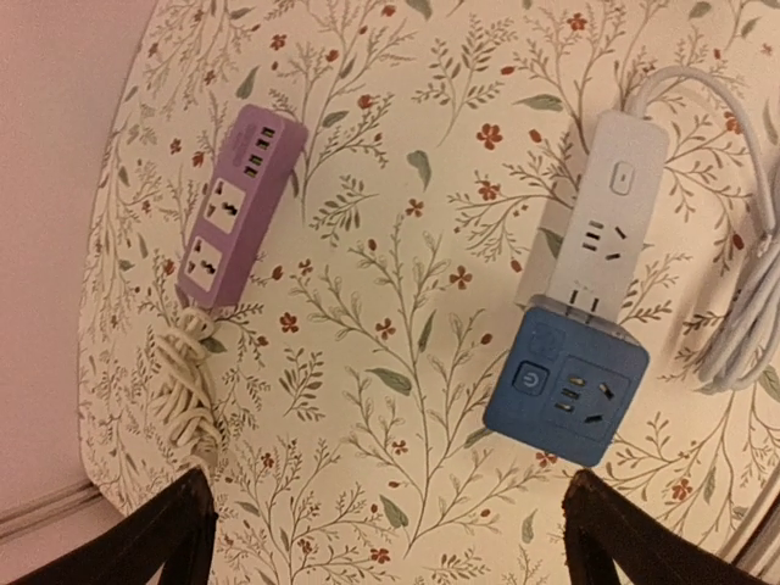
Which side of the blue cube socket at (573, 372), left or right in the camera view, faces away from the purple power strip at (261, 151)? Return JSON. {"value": "right"}
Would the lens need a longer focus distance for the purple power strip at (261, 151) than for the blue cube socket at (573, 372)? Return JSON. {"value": "yes"}
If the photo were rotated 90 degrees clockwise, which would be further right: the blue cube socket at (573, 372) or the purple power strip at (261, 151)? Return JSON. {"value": "the purple power strip"}
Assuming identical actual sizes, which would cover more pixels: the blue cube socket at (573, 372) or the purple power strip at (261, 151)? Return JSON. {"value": "the blue cube socket"}
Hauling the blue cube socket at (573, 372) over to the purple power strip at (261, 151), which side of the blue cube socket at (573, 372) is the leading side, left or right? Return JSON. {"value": "left"}
